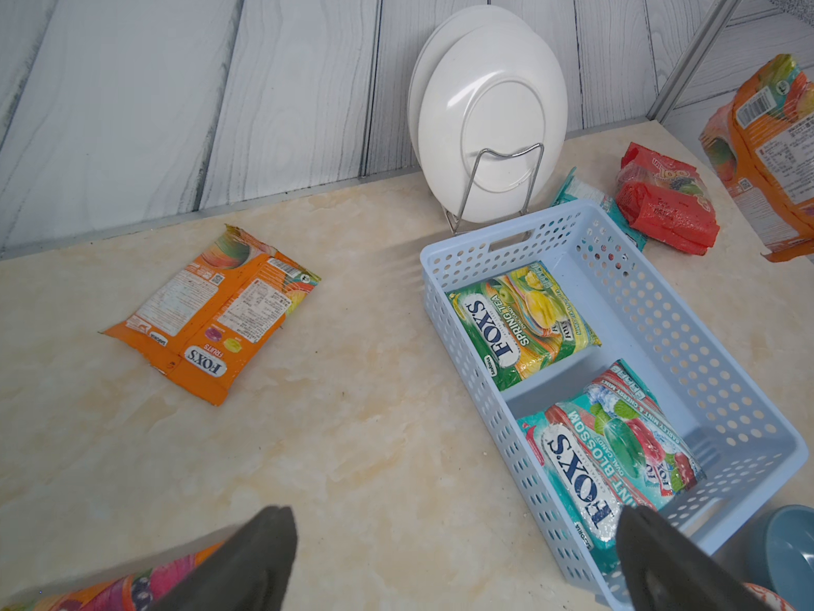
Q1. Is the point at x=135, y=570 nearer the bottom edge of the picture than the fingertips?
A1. yes

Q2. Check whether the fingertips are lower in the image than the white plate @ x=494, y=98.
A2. yes

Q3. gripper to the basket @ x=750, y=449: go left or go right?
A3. right

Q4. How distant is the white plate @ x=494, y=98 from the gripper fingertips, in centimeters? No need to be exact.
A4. 39 cm

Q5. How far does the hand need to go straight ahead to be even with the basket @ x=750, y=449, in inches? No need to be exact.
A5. 8 in

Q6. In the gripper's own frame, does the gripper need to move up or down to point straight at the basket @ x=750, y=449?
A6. down

